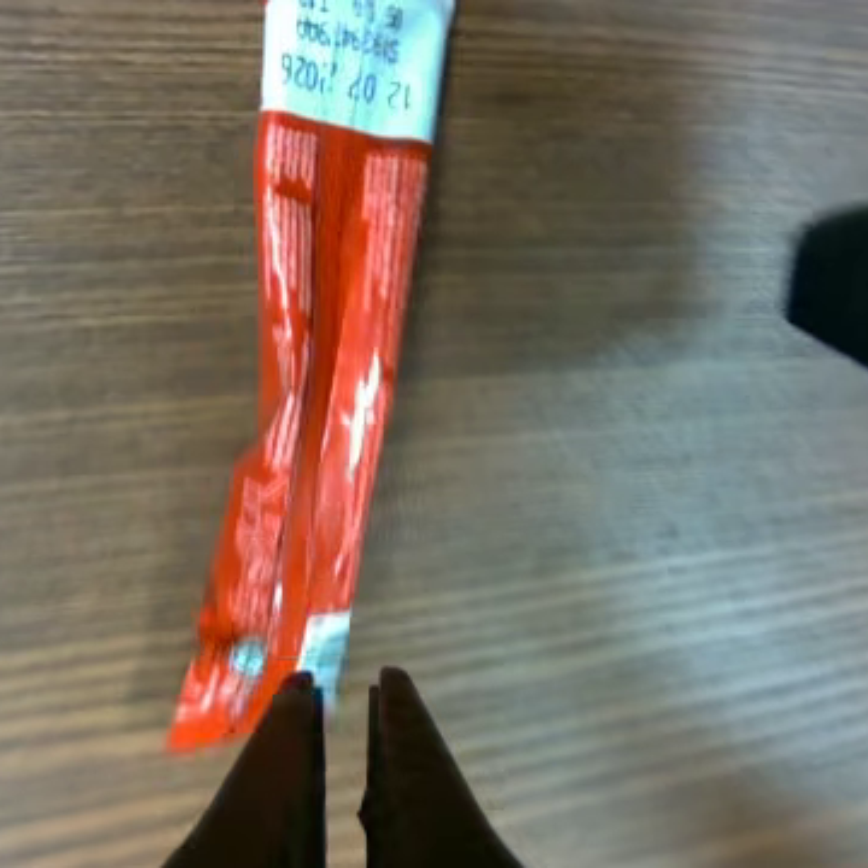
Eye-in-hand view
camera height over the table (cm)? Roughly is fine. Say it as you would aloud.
fourteen centimetres

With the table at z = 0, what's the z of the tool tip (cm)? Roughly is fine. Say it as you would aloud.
six centimetres

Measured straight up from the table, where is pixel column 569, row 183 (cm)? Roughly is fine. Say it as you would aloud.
zero centimetres

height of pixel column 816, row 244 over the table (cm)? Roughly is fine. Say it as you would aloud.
four centimetres

